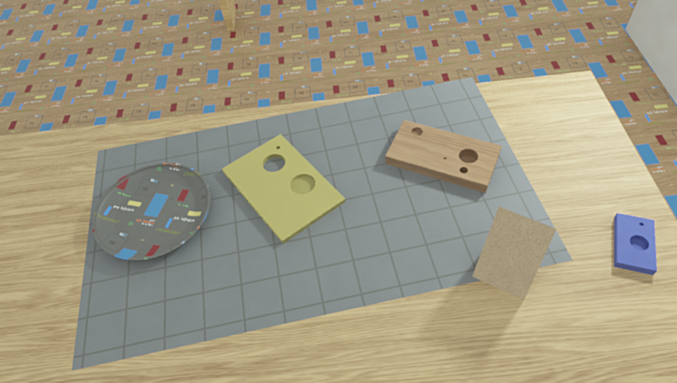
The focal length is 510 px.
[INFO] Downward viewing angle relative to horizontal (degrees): 53 degrees
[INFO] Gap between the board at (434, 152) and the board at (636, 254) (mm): 171 millimetres
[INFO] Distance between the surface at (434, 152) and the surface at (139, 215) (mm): 452 millimetres
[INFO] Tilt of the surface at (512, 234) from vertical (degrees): 28 degrees
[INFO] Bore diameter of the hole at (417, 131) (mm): 18 millimetres
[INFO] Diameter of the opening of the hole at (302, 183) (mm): 39 millimetres
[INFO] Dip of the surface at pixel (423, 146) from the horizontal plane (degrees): 0 degrees
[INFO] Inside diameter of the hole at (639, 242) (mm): 23 millimetres
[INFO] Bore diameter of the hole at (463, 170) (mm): 12 millimetres
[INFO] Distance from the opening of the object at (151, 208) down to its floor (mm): 12 millimetres
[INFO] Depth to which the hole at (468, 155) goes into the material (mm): 17 millimetres
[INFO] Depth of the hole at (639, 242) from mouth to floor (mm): 9 millimetres
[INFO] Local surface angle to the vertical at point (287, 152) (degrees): 90 degrees
